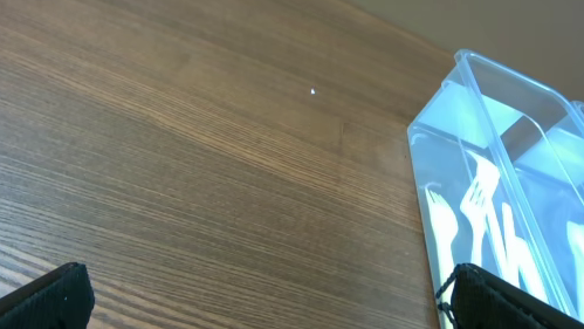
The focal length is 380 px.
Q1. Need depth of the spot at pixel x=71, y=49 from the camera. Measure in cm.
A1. 29.7 cm

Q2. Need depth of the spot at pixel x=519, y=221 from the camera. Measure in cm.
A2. 23.4 cm

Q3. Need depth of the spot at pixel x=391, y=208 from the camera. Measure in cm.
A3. 33.3 cm

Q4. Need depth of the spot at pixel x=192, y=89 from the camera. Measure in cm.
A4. 32.5 cm

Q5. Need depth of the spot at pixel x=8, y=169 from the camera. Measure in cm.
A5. 21.9 cm

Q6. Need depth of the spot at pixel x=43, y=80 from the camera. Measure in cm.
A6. 26.8 cm

